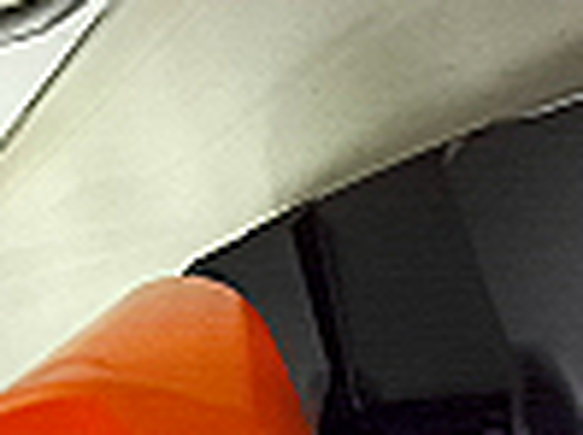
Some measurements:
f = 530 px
Estimate the real-world distance between pixel (279,408) and the smooth orange-red bowl at (132,402). Answer in millimetres. A rough figure will do.
40
Say which is nearer to the lens: pixel (373,355) or the smooth orange-red bowl at (132,402).
smooth orange-red bowl at (132,402)
Find the distance between pixel (279,408) and the camera. Answer in millimetres. A rough figure will do.
144
the depth at pixel (279,20)? Answer in millimetres. A rough figure will do.
936
Depth reading at pixel (203,44)? Answer in millimetres. A rough figure will do.
1041
